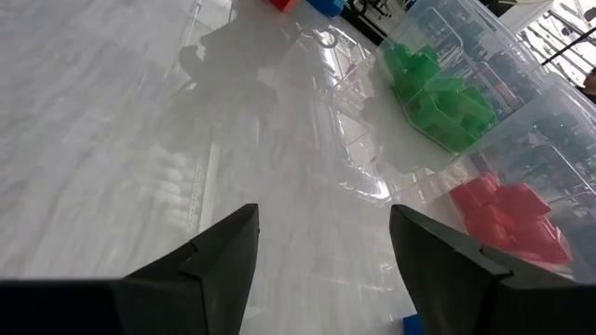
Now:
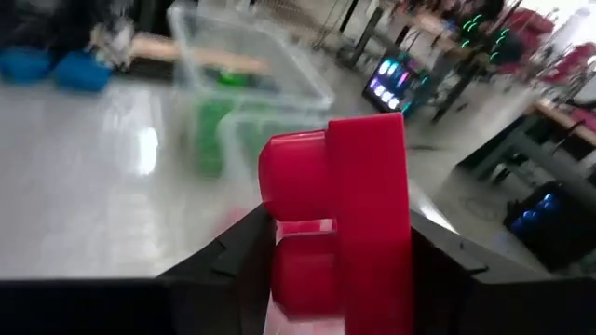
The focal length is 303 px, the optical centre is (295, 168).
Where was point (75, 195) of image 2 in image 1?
[344, 95]
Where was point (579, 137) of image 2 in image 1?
out of view
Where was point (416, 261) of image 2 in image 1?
on the gripper
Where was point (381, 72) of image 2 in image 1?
hidden
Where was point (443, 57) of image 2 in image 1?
hidden
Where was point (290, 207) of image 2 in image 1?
moved
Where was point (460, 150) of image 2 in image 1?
hidden
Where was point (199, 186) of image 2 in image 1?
[415, 137]
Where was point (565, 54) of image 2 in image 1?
out of view
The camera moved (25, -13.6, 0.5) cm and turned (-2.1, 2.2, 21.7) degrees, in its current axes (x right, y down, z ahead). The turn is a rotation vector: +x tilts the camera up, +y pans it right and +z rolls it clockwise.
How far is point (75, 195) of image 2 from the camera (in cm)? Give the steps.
Match in image 1: (344, 95)
Lens distortion: small
With the camera's turn undone = (344, 95) rotated by (2.1, -2.2, -21.7) degrees = (300, 73)
Disparity in x = 300 − 75 = 225 px
Pixels from centre = 300 − 295 = 5 px
Depth = (focal length × move right − pixels from centre × move ahead) ÷ disparity = (303 × 25 − 5 × 0.5) ÷ 225 = (7575 − 2.5) ÷ 225 = 7572.5 ÷ 225 = 33.7 cm
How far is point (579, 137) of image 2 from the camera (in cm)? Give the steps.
Match in image 1: out of view, so can't triangulate
Depth by eye ≈ 228.7 cm
